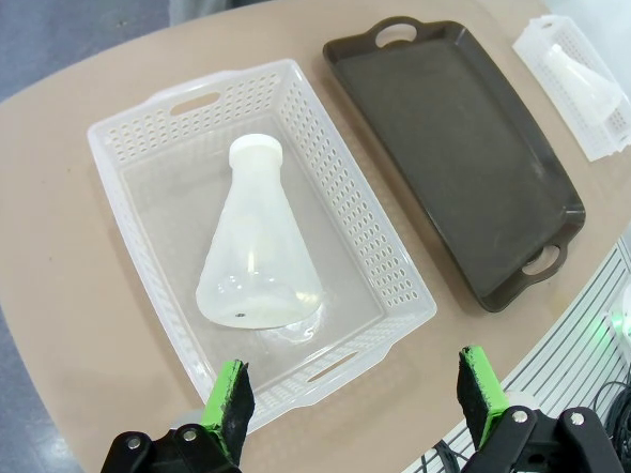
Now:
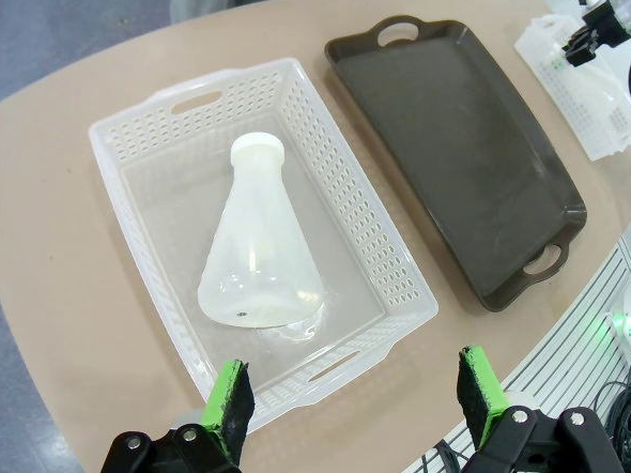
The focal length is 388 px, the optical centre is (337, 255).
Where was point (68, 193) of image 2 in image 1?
[68, 194]
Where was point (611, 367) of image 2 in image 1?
[610, 367]
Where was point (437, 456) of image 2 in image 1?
[437, 456]
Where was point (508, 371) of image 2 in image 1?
[508, 371]
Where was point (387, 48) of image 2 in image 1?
[385, 49]
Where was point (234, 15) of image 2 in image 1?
[233, 16]
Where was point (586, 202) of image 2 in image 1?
[585, 203]
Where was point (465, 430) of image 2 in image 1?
[465, 430]
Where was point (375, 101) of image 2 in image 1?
[374, 102]
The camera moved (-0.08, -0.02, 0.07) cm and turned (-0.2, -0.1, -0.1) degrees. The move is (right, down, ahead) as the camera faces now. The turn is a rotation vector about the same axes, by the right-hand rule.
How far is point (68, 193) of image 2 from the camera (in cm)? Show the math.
Same point in image 1: (68, 194)
Lens distortion: too large to triangulate
Depth ≈ 32.8 cm
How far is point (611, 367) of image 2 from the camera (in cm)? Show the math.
Same point in image 1: (610, 367)
Lens distortion: too large to triangulate
Depth ≈ 70.8 cm
